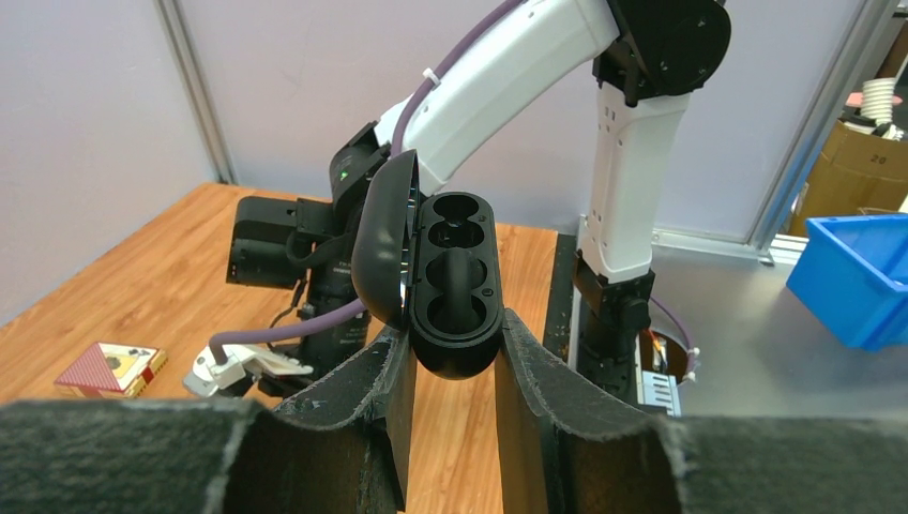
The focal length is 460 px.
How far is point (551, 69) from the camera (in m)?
0.319
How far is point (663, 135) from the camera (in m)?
0.381
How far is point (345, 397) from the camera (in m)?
0.079
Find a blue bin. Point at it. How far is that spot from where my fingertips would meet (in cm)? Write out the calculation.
Where the fingertips would meet: at (457, 316), depth ≈ 14.9 cm
Blue bin: at (849, 273), depth ≈ 58.2 cm
Forward = object depth - fingertip depth = 58.2 - 14.9 = 43.3 cm
Right of the fingertips ≈ 49.4 cm
Down from the fingertips ≈ -0.2 cm
Straight-line distance = √(forward² + right² + down²) = √(43.3² + 49.4² + (-0.2)²) = 65.7 cm
